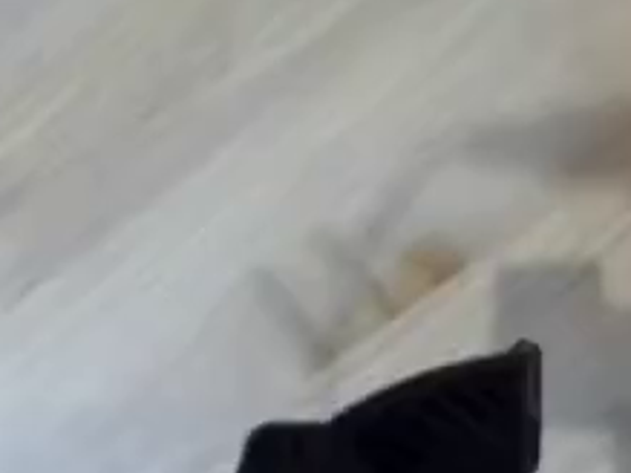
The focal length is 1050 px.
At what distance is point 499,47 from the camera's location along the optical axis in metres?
0.395

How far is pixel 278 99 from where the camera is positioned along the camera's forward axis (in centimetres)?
42.1

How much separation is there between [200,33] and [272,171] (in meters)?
0.061

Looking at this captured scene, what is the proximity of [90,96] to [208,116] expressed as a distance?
0.049 m

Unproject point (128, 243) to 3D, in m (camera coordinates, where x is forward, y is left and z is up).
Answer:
(0.438, 0.071, -0.004)

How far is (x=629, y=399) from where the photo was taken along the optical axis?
0.373 meters

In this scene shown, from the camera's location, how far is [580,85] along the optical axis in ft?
1.263

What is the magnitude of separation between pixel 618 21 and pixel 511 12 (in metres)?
0.040

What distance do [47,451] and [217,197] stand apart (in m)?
0.123

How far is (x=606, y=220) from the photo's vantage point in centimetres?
37.9

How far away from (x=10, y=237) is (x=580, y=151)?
0.229 m

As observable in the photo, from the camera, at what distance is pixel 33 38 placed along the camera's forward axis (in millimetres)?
454

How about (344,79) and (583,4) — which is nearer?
(583,4)

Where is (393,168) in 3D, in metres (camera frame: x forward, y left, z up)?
(0.405, -0.030, 0.026)

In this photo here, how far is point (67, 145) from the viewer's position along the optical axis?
0.447 meters

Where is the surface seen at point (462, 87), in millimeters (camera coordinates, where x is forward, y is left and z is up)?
(399, -56, 56)

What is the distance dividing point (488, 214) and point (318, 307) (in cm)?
7.5

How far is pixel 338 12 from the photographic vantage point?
16.36 inches

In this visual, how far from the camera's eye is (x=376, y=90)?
16.12 inches
